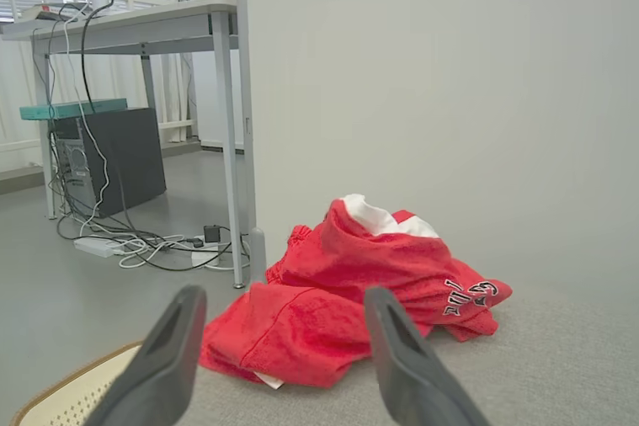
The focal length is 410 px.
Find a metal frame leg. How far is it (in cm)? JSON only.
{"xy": [220, 20], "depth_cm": 99.4}
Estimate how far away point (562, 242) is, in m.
0.712
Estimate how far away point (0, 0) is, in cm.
212.6
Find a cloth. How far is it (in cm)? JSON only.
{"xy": [288, 336], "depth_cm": 31.4}
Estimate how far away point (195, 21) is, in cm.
107.2
